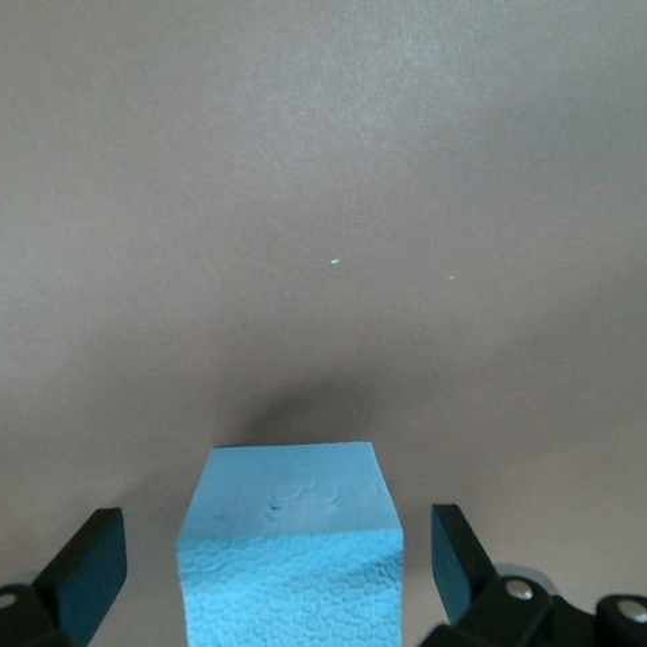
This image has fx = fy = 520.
* **depth of the blue block near (290,539) (mm):** 136
* **sideways alignment to the blue block near (290,539) (mm):** right by 5
